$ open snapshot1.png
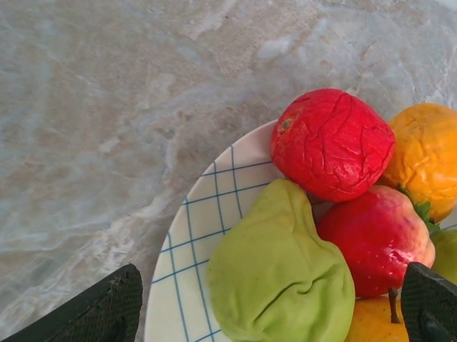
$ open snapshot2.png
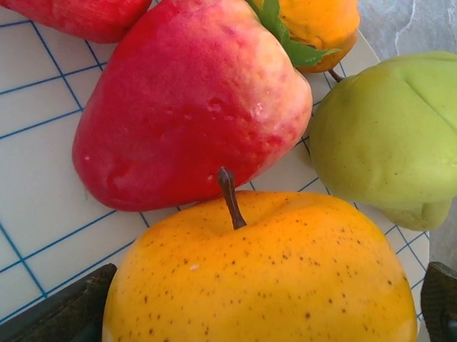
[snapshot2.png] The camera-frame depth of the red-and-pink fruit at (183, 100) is 8.4 centimeters.
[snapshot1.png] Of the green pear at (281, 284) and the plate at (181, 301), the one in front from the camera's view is the green pear.
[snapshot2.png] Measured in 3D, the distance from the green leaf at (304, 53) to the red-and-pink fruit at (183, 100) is 4.6 centimeters.
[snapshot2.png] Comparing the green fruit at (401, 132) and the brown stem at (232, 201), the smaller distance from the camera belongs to the brown stem.
